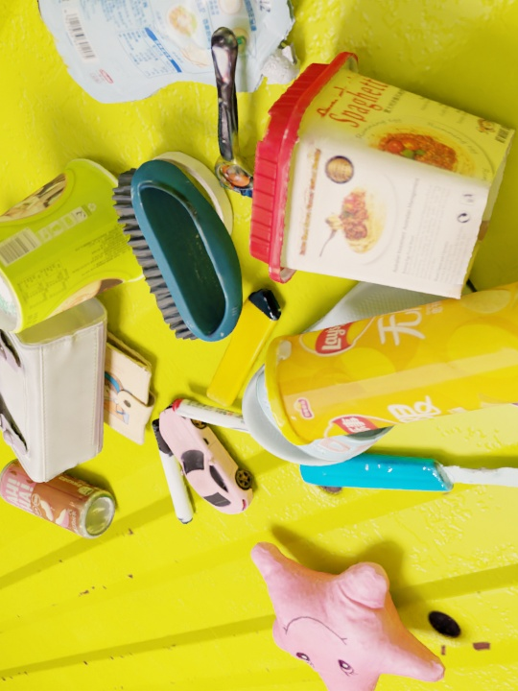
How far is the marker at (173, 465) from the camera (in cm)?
88.3
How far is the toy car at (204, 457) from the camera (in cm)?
82.6
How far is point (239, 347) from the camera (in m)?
0.716
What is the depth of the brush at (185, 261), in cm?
64.1
